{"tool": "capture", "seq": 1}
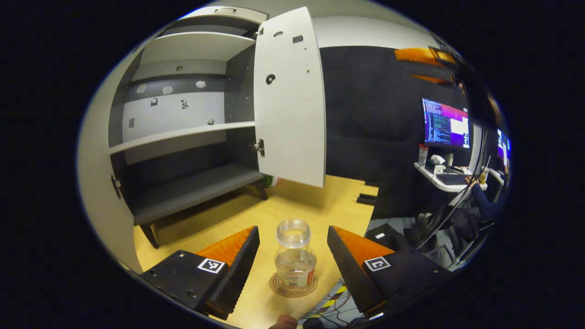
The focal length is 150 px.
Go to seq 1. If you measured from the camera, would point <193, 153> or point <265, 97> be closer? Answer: Point <265, 97>.
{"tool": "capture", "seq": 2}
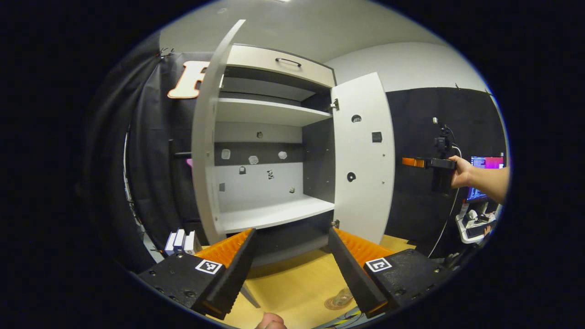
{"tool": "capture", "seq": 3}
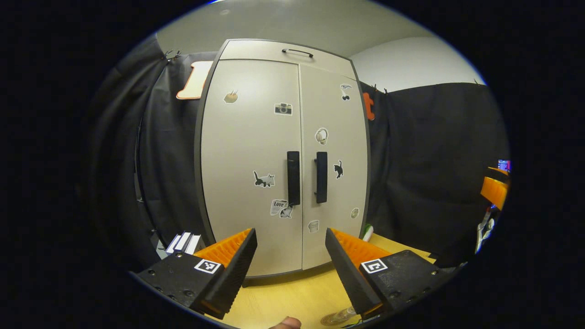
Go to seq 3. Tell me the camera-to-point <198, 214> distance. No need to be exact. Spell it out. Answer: Sixty centimetres.
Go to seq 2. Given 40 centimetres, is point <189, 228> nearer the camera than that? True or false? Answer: False.
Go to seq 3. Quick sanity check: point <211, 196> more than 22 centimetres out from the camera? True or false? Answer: True.
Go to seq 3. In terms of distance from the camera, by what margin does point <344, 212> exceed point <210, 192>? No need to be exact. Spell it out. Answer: Eleven centimetres.
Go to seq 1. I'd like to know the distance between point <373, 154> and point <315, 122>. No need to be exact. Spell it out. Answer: One hundred eight centimetres.
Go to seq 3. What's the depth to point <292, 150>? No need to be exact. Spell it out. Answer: Thirty-three centimetres.
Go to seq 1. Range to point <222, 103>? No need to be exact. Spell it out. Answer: Fifty-eight centimetres.
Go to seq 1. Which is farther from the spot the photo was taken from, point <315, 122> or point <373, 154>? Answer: Point <373, 154>.
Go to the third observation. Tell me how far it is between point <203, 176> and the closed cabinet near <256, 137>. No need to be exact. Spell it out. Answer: Fifteen centimetres.
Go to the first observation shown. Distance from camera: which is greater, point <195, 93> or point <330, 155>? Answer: Point <330, 155>.
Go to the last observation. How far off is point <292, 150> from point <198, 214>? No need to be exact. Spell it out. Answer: Sixty-three centimetres.
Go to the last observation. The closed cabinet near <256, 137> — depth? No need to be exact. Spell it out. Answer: Thirty-one centimetres.
